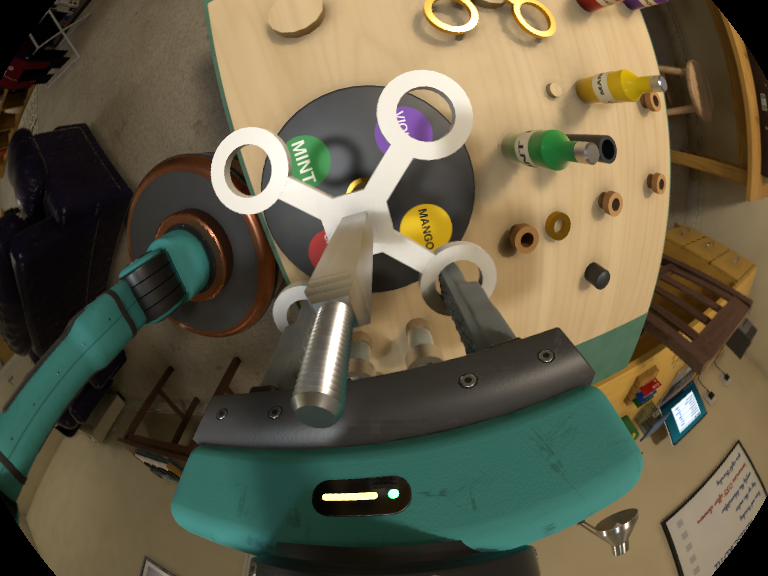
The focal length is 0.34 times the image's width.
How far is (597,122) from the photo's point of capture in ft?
0.600

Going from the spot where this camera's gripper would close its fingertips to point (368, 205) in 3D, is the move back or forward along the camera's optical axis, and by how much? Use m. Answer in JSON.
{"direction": "back", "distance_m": 0.035}

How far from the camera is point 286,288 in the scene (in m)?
0.140

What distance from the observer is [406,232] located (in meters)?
0.233

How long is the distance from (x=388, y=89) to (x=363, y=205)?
0.056 m

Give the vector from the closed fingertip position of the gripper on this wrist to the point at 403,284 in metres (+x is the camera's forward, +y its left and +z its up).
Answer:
(0.105, -0.021, 0.006)

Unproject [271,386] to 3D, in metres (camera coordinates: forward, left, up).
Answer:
(0.084, 0.040, -0.035)

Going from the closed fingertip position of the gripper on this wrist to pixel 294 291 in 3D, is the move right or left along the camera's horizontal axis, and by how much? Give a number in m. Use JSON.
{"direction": "left", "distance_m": 0.047}

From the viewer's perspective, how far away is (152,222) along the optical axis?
0.542m

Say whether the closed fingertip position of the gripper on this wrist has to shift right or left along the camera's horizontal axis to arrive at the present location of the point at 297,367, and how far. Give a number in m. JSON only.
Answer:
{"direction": "left", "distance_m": 0.034}

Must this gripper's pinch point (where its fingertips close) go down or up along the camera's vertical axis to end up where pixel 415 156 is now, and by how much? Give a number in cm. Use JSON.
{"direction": "up", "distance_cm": 6.2}

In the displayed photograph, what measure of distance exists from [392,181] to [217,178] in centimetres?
8.9

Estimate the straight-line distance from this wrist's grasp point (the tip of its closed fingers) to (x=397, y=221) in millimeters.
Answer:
98

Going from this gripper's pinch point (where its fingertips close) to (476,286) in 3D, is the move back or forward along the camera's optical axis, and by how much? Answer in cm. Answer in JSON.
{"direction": "back", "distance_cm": 4.1}

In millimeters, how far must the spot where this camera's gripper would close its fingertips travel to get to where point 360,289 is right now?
94

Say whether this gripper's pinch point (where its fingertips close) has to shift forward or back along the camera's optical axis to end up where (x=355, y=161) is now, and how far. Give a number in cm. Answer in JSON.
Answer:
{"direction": "forward", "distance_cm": 4.9}

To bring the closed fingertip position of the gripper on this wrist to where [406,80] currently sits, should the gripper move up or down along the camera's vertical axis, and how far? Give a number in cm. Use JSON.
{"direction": "up", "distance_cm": 9.4}

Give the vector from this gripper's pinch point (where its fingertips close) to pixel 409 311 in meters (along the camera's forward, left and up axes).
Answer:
(0.137, -0.030, -0.023)

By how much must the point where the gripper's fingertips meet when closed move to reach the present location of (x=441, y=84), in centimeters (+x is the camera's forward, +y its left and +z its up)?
(-6.2, -2.7, 9.3)
